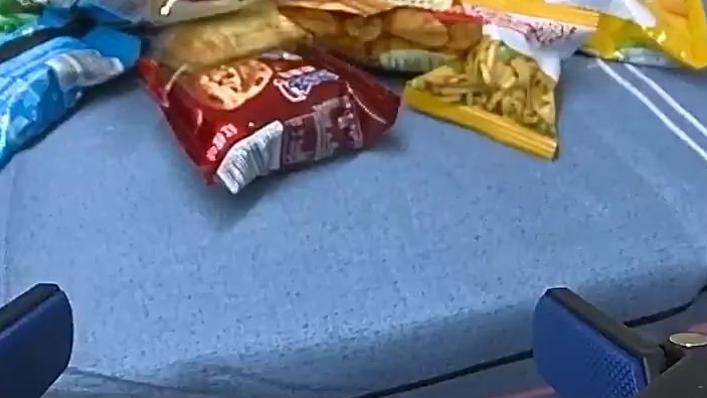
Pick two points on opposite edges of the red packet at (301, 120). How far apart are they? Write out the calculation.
True size ≈ 8.8 cm
Edges: (169, 127), (397, 115)
Size in pixels = √((397 - 169)² + (127 - 115)²) = 228 px
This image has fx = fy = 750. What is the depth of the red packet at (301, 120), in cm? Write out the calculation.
Distance from the camera = focal length · true size / size in pixels = 750 · 8.8 / 228 = 28.9 cm
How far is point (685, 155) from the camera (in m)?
0.287
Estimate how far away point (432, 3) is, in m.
0.326
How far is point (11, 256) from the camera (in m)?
0.246
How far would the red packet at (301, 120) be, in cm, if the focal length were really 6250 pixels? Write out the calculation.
Distance from the camera = focal length · true size / size in pixels = 6250 · 8.8 / 228 = 241.2 cm
